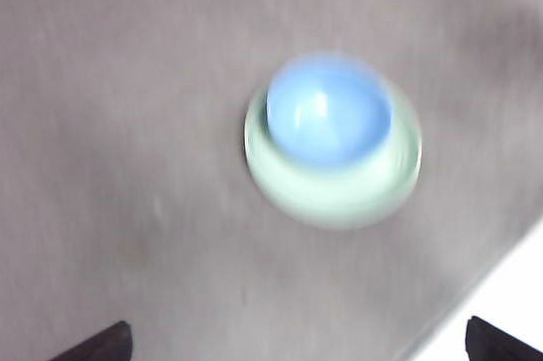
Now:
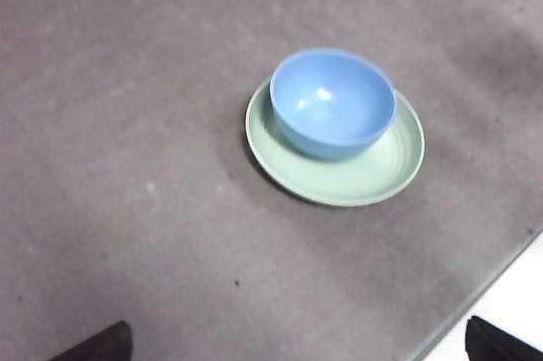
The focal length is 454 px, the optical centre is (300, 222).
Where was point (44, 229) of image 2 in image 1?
[62, 254]
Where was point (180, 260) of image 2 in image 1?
[189, 278]
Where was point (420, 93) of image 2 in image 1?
[419, 86]
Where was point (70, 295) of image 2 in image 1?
[92, 317]
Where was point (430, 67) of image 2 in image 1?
[430, 55]
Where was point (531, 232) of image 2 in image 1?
[523, 229]
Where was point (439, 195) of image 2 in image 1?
[434, 198]
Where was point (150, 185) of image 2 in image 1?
[156, 203]
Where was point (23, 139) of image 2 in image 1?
[33, 162]
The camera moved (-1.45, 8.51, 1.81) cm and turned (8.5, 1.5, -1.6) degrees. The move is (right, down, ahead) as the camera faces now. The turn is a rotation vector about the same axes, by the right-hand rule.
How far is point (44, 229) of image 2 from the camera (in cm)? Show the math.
In image 1: (62, 254)
Lens distortion: small
With the camera's turn undone = (62, 254) rotated by (-8.5, -1.5, 1.6) degrees = (40, 317)
Shift in y = 317 − 229 = 88 px
Pixels from centre = 317 − 222 = 95 px
Depth = (focal length × move down − pixels from centre × move ahead) ÷ shift = (454 × 8.51 − 95 × 1.81) ÷ 88 = (3863.54 − 171.95) ÷ 88 = 3691.59 ÷ 88 = 41.9 cm
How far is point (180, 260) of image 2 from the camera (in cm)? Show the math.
In image 1: (189, 278)
Lens distortion: small
With the camera's turn undone = (189, 278) rotated by (-8.5, -1.5, 1.6) degrees = (170, 345)
Shift in y = 345 − 260 = 85 px
Pixels from centre = 345 − 222 = 123 px
Depth = (focal length × move down − pixels from centre × move ahead) ÷ shift = (454 × 8.51 − 123 × 1.81) ÷ 85 = (3863.54 − 222.63) ÷ 85 = 3640.91 ÷ 85 = 42.8 cm
